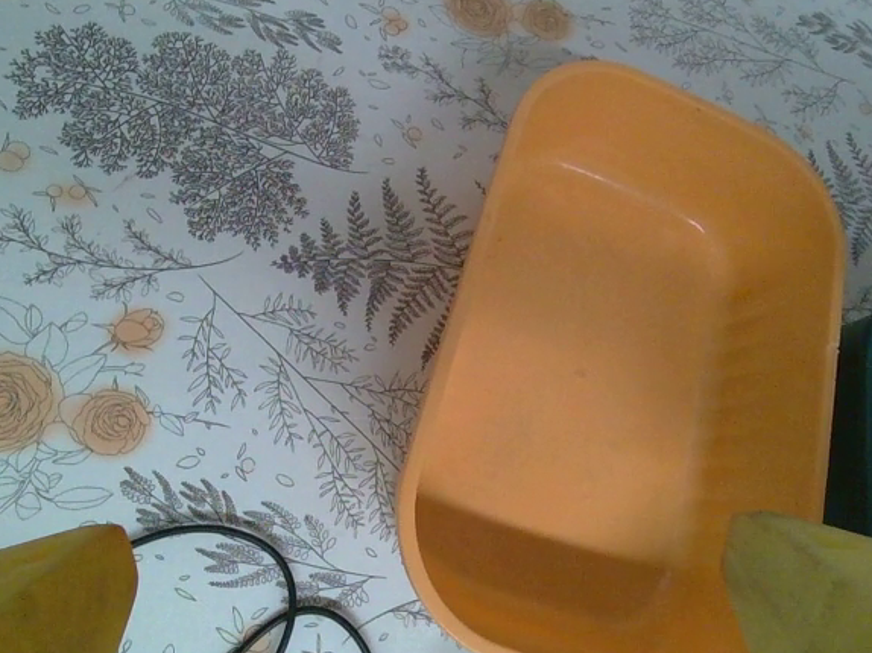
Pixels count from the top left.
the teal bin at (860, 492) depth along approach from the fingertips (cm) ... 12
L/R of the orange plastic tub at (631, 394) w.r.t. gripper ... right
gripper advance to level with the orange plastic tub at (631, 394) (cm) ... 18
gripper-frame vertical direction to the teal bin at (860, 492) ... down
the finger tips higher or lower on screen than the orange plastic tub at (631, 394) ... lower
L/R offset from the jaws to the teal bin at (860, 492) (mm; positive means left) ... -185
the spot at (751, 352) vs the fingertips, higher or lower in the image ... higher
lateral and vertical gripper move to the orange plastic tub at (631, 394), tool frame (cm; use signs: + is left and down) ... [-10, 8]
